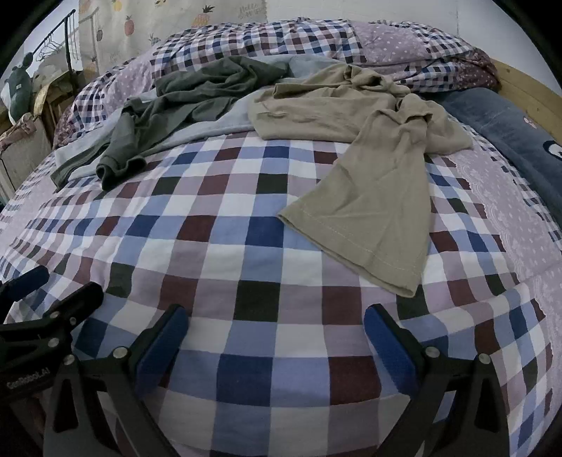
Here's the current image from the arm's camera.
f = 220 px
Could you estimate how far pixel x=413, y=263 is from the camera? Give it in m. ~0.128 m
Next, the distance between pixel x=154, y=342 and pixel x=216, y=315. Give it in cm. ~3.9 cm
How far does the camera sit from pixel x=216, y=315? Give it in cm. ~10.4 cm
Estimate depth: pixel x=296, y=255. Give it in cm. ~13.2 cm
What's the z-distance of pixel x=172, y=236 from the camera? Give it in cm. ~13.8 cm
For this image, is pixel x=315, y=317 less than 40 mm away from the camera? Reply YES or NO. NO
